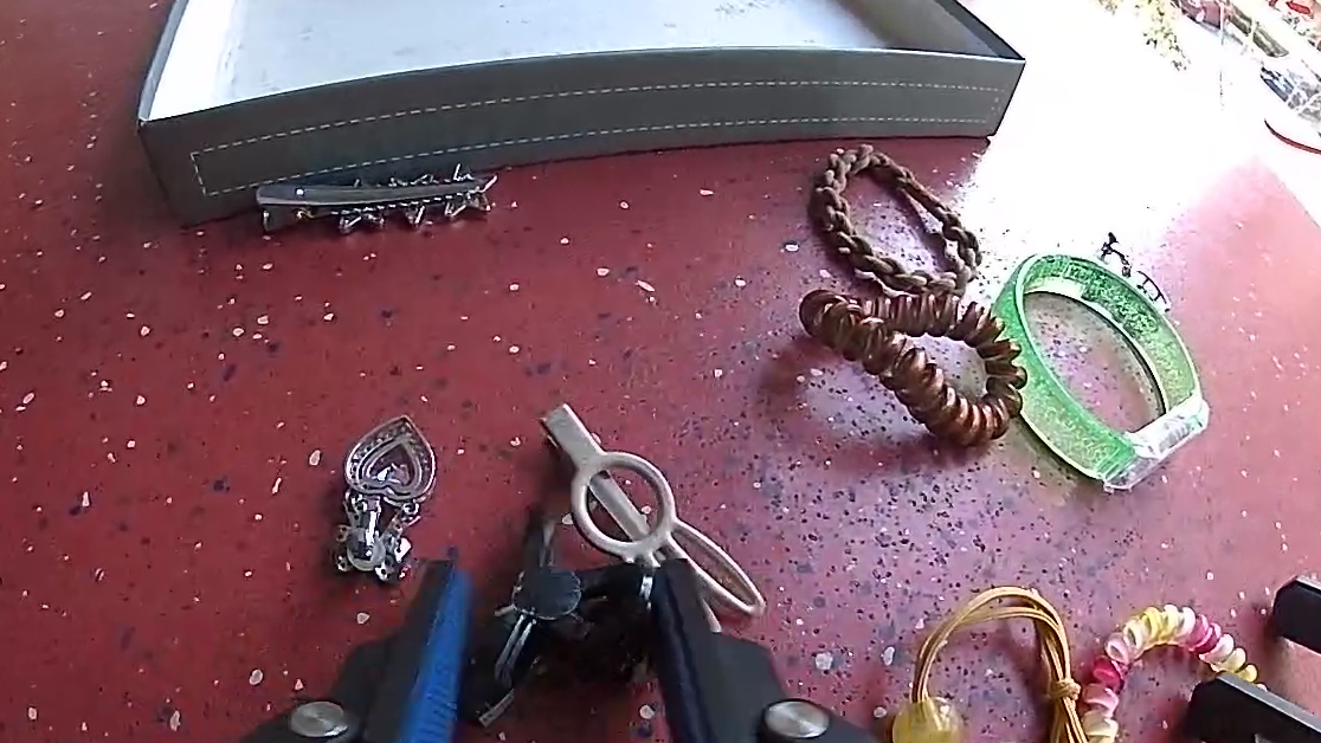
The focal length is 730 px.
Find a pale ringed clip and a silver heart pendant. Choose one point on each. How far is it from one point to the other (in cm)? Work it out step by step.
Pale ringed clip: at (624, 503), depth ≈ 13.6 cm
Silver heart pendant: at (381, 491), depth ≈ 13.4 cm
Difference in the image plane ≈ 4.6 cm
Depth difference = 13.6 - 13.4 = 0.2 cm
Distance = √(difference in the image plane² + depth difference²) = √(4.6² + 0.2²) = 4.6 cm
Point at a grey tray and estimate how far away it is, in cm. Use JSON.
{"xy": [588, 107], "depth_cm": 18.8}
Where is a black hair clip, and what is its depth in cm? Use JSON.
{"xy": [553, 615], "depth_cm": 11.2}
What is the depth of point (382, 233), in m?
0.184
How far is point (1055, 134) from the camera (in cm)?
24.5
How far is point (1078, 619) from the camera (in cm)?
12.9
